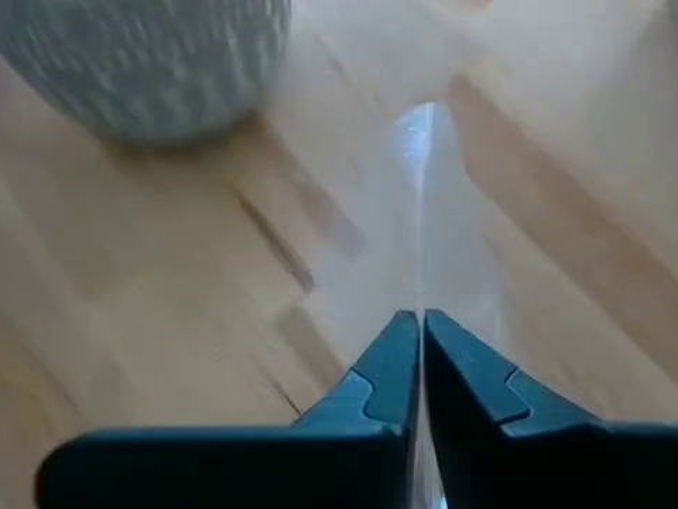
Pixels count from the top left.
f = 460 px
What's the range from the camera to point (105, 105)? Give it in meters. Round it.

0.13 m

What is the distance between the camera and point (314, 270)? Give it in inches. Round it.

6 in

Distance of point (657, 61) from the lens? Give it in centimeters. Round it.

18 cm

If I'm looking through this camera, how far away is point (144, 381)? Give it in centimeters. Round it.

15 cm

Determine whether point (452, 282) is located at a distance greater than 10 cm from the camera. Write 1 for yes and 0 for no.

1

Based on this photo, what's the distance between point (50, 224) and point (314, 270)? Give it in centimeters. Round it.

9 cm

